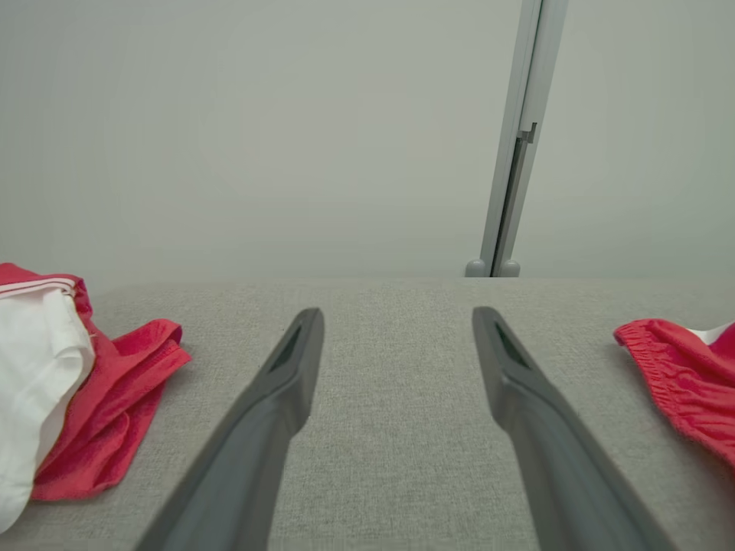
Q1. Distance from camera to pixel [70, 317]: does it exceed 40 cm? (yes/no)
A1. No.

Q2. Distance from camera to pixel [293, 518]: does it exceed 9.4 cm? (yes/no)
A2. Yes.

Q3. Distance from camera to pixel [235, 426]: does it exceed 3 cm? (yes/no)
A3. Yes.

